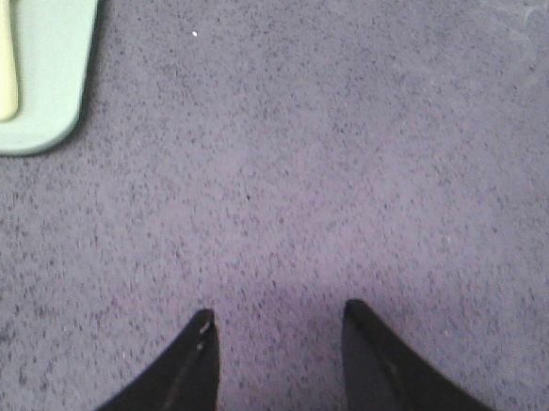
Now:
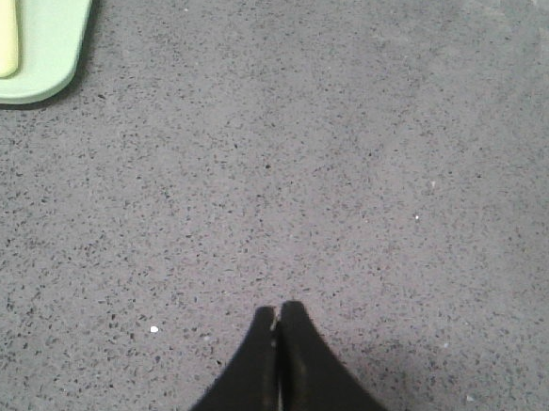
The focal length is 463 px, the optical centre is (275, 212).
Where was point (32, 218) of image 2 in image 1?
[40, 285]
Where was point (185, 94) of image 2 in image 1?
[195, 137]
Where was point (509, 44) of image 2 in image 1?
[534, 75]
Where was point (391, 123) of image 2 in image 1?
[408, 170]
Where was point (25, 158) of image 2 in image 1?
[30, 215]
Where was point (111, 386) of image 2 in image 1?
out of view
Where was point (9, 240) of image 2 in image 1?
[17, 310]
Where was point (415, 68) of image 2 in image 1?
[435, 104]
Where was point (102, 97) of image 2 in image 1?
[108, 141]
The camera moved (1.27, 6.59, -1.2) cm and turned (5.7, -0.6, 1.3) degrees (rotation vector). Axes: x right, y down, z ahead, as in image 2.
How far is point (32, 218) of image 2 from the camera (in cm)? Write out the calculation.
In image 1: (40, 285)
Lens distortion: small
Corrected for the turn = (40, 285) rotated by (-5.7, 0.6, -1.3) degrees = (43, 338)
Shift in y = 338 - 218 = 120 px
Pixels from centre = 338 - 212 = 126 px
Depth = (focal length * move down - pixels from centre * move ahead) / shift = (463 * 6.59 - 126 * (-1.2)) / 120 = (3051.17 - (-151.2)) / 120 = 3202.37 / 120 = 26.7 cm
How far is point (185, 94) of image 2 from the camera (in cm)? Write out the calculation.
In image 1: (195, 137)
Lens distortion: small
Corrected for the turn = (195, 137) rotated by (-5.7, 0.6, -1.3) degrees = (200, 186)
Shift in y = 186 - 94 = 92 px
Pixels from centre = 186 - 212 = -26 px
Depth = (focal length * move down - pixels from centre * move ahead) / shift = (463 * 6.59 - (-26) * (-1.2)) / 92 = (3051.17 - 31.2) / 92 = 3019.97 / 92 = 32.8 cm
